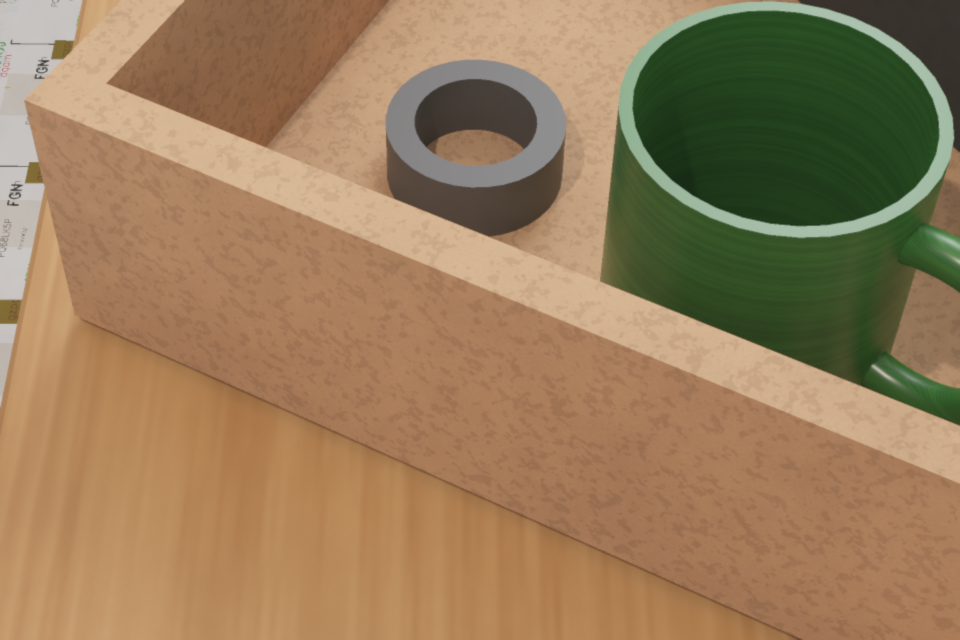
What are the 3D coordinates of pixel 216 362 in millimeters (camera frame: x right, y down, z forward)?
(-64, 10, 453)

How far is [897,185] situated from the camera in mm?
435

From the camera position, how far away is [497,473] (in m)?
0.427

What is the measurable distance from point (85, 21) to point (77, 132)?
0.466 feet

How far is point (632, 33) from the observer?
536 millimetres

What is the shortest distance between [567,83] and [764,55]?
0.096 meters

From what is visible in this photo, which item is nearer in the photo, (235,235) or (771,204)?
(235,235)

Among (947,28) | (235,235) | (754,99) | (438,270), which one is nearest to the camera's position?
(438,270)

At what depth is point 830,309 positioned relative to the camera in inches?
15.80

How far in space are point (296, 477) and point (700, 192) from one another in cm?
12.4

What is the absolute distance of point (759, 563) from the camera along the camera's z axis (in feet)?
1.320

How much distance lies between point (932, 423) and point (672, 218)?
7.0 centimetres

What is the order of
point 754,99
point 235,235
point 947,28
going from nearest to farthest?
point 235,235 < point 754,99 < point 947,28

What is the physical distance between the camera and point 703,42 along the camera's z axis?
1.404 ft

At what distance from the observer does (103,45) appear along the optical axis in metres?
0.424

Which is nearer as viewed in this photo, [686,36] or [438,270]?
[438,270]

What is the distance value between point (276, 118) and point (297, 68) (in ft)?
0.048

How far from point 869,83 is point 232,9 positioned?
6.07 inches

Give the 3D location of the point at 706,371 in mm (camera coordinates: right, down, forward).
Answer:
(45, 10, 368)

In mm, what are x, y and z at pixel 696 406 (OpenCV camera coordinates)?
(43, 17, 374)

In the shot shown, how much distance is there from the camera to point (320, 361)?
16.92 inches

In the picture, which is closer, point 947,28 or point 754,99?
point 754,99

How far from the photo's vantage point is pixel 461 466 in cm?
43.3
